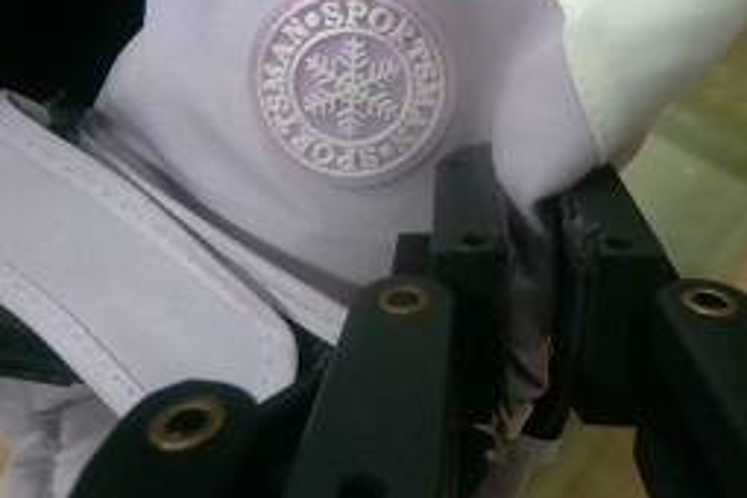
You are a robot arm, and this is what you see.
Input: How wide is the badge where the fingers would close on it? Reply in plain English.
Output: The width of the badge is 0.028 m.
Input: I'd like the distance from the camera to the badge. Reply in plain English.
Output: Measured from the camera, the badge is 0.096 m away.
